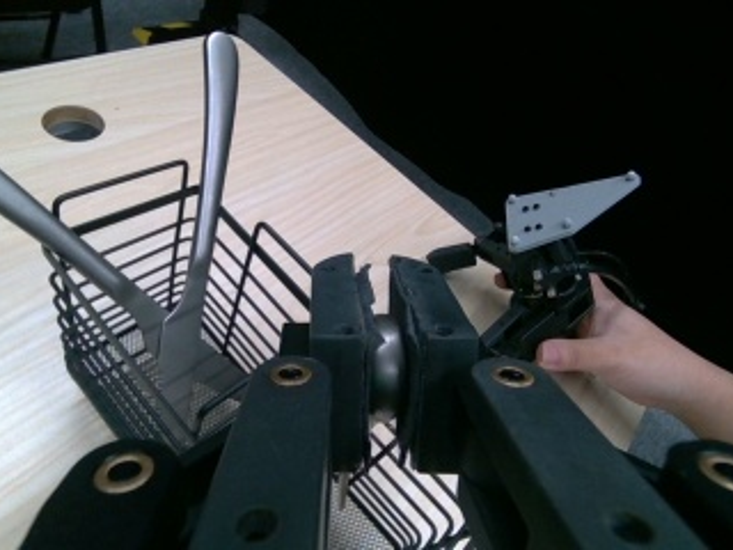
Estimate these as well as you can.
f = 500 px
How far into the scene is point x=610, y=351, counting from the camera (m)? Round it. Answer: 0.36
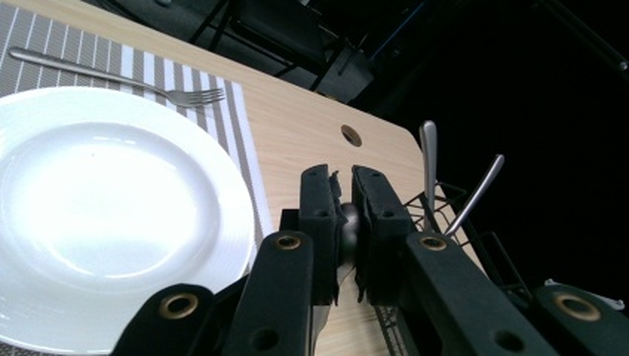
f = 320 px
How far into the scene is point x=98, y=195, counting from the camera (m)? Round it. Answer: 0.25
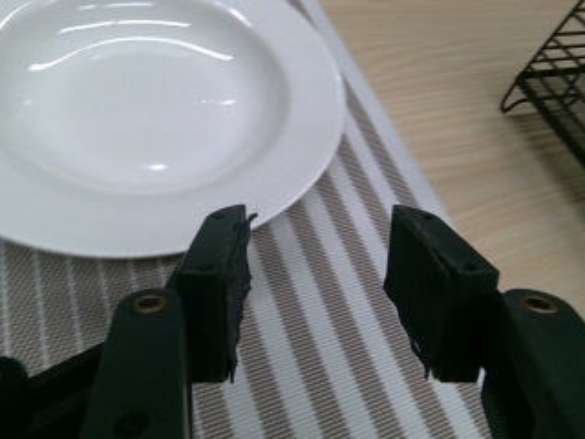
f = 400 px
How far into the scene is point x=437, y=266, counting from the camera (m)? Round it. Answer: 0.08
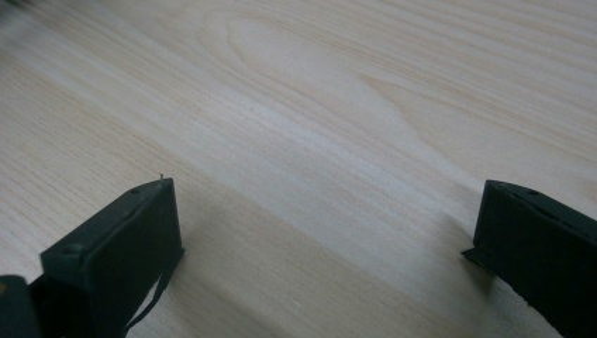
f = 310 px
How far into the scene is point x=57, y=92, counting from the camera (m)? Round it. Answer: 0.13
